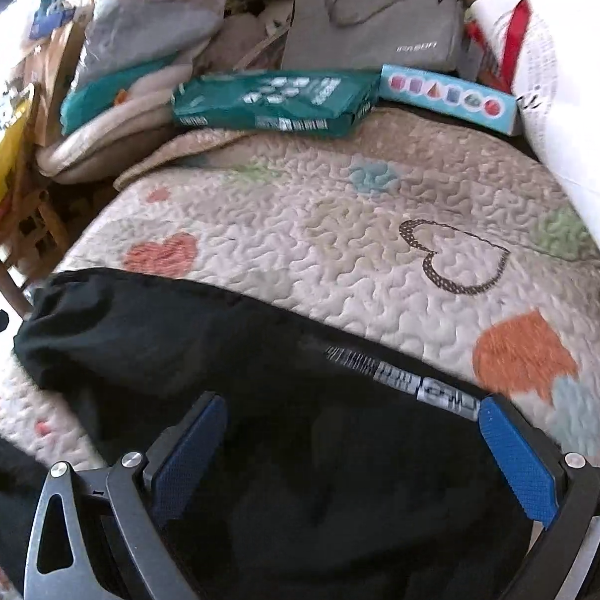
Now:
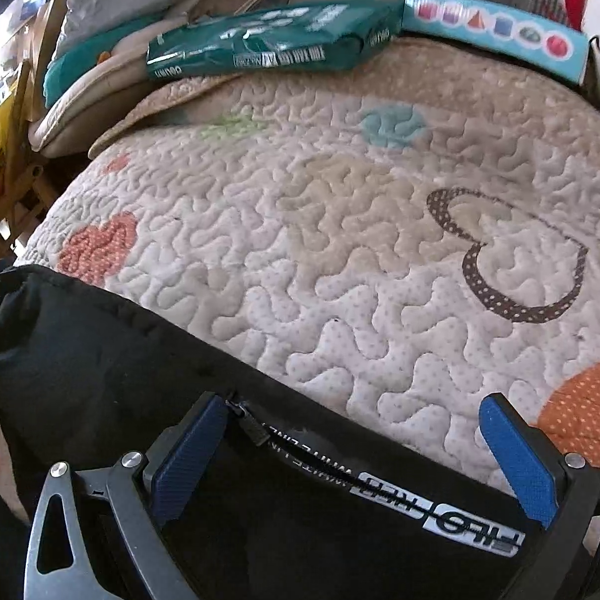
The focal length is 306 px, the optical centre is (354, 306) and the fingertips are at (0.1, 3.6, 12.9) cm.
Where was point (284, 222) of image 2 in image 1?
[311, 243]
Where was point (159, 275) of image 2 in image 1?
[224, 276]
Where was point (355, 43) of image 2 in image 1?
[348, 117]
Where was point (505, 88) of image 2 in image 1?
[452, 145]
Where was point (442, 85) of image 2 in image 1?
[408, 146]
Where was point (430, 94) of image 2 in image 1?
[399, 153]
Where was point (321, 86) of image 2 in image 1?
[322, 147]
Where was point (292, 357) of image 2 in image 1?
[328, 318]
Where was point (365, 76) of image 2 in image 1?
[354, 140]
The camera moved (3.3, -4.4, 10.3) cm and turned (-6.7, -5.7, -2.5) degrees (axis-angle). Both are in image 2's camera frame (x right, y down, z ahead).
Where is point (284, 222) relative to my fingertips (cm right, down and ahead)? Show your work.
Same point in image 1: (311, 243)
Lens distortion: small
With the camera's turn undone = (311, 243) rotated by (6.7, 5.7, 2.5) degrees = (345, 204)
Disparity in x = 345 - 284 = 61 px
Pixels from centre = 345 - 354 = -9 px
Depth = (focal length × move right - pixels from centre × move ahead) / disparity = (306 × 3.3 - (-9) × 10.3) / 61 = (1009.8 - (-92.7)) / 61 = 1102.5 / 61 = 18.1 cm
Right of the camera ≈ -4.3 cm
Down from the camera ≈ -5.1 cm
Offset = (right, down, depth) - fingertips = (-4.3, -5.1, 18.1) - (0.1, 3.6, 12.9) = (-4.4, -8.7, 5.2) cm
Between the fingers? no
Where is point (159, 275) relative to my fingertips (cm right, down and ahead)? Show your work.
Same point in image 1: (224, 276)
Lens distortion: too large to triangulate
Depth by eye ≈ 16.2 cm
Right of the camera ≈ -12.2 cm
Down from the camera ≈ -1.9 cm
Offset = (right, down, depth) - fingertips = (-12.2, -1.9, 16.2) - (0.1, 3.6, 12.9) = (-12.3, -5.5, 3.3) cm
Between the fingers? no
